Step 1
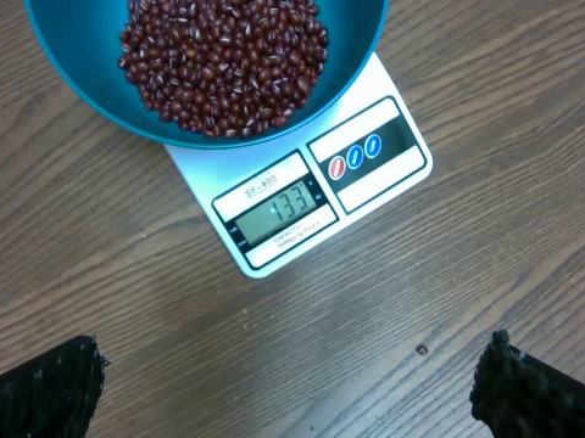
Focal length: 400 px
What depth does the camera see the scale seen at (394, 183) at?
approximately 27.2cm
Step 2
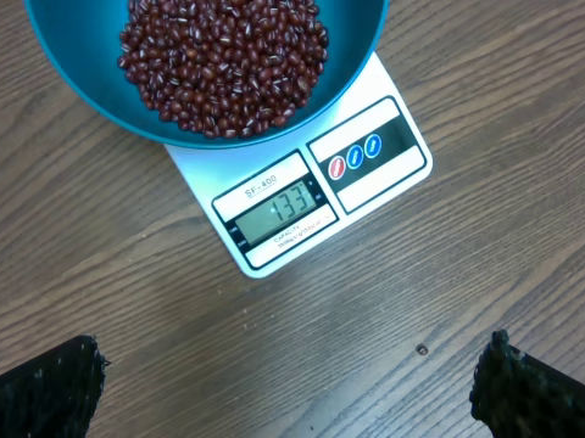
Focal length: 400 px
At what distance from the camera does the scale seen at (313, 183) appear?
approximately 26.5cm
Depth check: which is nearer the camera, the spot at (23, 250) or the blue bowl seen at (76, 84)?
the blue bowl seen at (76, 84)
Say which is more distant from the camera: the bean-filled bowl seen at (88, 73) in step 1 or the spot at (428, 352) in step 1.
the spot at (428, 352) in step 1
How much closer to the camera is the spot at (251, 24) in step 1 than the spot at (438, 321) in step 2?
6.2cm
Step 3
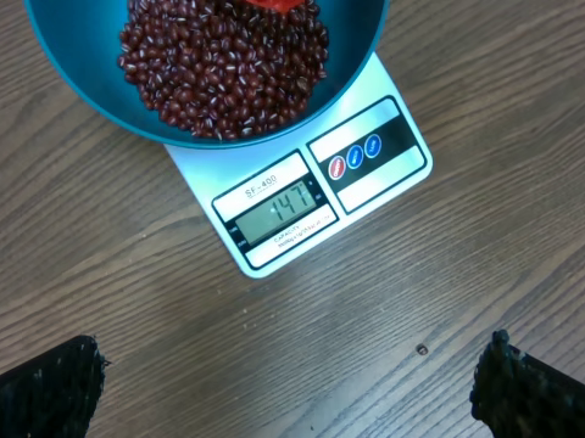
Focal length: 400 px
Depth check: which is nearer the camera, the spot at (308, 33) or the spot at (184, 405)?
the spot at (308, 33)
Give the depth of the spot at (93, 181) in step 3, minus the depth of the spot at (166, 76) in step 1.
5.0cm
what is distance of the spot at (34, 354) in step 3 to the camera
approximately 27.1cm
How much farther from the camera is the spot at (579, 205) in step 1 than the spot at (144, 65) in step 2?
6.6cm
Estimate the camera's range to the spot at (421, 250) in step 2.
approximately 28.8cm
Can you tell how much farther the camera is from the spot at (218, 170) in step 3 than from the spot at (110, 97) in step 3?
approximately 5.4cm
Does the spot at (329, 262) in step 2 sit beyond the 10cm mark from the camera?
yes
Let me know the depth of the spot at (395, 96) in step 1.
approximately 26.7cm
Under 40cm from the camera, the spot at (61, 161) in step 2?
yes
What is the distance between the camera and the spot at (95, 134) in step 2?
approximately 27.7cm
